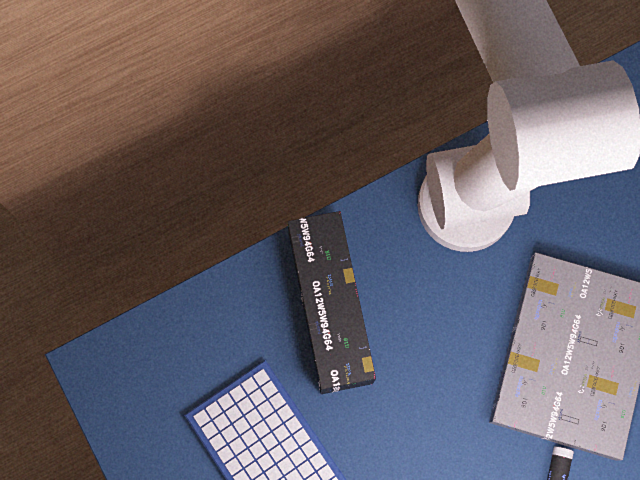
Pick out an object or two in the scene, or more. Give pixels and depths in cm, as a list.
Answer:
- box [572, 358]: 139.4 cm

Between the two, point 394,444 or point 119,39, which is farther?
point 119,39

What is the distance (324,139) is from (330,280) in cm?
103.9

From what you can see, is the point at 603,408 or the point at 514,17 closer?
the point at 514,17

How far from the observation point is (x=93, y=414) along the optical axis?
1.402m

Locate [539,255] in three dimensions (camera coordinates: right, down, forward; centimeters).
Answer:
(29.9, 2.1, 142.6)

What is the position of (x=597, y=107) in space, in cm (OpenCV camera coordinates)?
(24.2, -11.6, 91.4)

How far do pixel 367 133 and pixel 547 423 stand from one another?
113.0 cm

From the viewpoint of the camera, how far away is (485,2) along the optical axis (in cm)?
99.3

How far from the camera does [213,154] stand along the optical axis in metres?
2.166

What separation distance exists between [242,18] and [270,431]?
66.6cm

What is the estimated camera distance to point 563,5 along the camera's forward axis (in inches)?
96.71

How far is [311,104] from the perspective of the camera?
2.195 m

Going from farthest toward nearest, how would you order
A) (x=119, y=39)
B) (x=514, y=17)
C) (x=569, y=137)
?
1. (x=119, y=39)
2. (x=514, y=17)
3. (x=569, y=137)

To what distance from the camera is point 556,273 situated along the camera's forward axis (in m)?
1.421

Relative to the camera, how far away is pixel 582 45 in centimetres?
243.3

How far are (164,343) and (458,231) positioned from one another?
42.9 centimetres

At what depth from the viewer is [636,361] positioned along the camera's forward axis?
1.394 m
